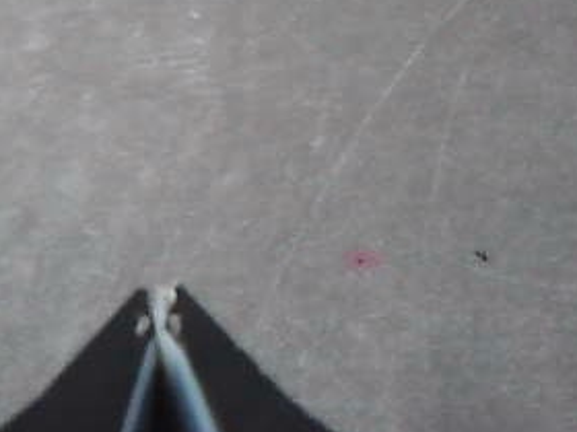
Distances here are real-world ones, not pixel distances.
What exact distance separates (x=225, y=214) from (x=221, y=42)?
128 mm

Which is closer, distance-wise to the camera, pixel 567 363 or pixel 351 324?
pixel 567 363

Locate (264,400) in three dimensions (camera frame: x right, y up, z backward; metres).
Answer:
(-0.003, -0.019, -0.098)

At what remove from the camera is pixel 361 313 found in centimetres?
28.9

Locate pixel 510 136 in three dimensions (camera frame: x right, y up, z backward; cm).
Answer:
(7.8, 2.9, -34.4)

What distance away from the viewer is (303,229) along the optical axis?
0.32m

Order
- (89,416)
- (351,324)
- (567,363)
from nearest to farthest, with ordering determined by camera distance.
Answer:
(89,416), (567,363), (351,324)

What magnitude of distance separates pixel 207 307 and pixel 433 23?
183 mm

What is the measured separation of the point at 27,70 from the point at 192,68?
0.09 metres

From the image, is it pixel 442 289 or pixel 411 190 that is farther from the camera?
pixel 411 190

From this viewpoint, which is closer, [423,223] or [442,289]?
[442,289]

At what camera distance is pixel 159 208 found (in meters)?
0.34

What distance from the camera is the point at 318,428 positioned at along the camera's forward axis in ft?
0.31

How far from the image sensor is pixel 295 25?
43.0 centimetres

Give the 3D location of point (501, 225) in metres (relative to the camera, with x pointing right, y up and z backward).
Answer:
(0.067, -0.002, -0.310)

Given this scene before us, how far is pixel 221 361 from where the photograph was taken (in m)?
0.11

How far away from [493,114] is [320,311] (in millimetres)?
113

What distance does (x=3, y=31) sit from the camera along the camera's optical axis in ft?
1.57

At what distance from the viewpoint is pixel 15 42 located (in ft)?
1.53

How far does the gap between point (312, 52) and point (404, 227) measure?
0.12 m

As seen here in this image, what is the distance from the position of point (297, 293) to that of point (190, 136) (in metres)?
0.10

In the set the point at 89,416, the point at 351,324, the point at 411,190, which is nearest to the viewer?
the point at 89,416

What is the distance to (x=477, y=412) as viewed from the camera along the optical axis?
0.26m
